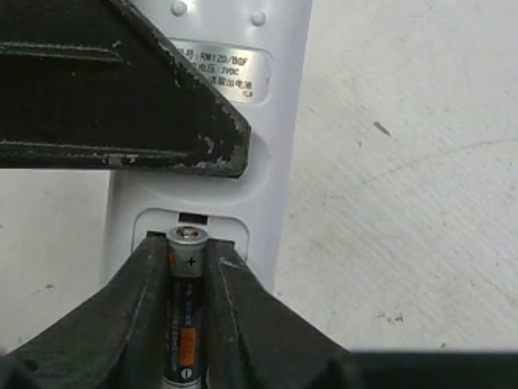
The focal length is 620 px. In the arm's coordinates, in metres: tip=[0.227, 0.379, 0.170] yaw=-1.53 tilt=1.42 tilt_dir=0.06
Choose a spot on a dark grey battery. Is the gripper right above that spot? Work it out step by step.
Dark grey battery: pixel (181, 360)
Where the gripper would land: (185, 256)
Error right in the picture: about -0.003 m
Error up in the picture: about -0.022 m
Picture right, in the arm's axes = (cos(yaw), sin(yaw)) = (cos(-1.53), sin(-1.53)) = (0.041, -0.999)
Picture up, in the arm's axes = (-sin(yaw), cos(yaw)) = (0.999, 0.041)
Move = error right * picture right + error up * picture up = -0.003 * (0.041, -0.999) + (-0.022) * (0.999, 0.041) = (-0.022, 0.002) m
Goal = tip + move = (0.227, 0.379) + (-0.022, 0.002) = (0.205, 0.381) m
Length of the move = sqrt((-0.022)^2 + 0.002^2) = 0.022 m
Lined up (within 0.02 m)? 0.022 >= 0.02, so no
